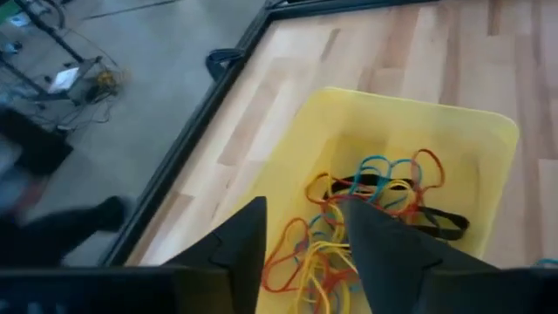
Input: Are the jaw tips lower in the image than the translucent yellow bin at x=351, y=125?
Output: yes
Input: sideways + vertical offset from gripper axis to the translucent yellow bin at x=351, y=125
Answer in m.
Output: 0.072 metres to the right / 0.021 metres down
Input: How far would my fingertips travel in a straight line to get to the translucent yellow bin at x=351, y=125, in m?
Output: 0.244 metres
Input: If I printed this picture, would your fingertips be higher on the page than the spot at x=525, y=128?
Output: no
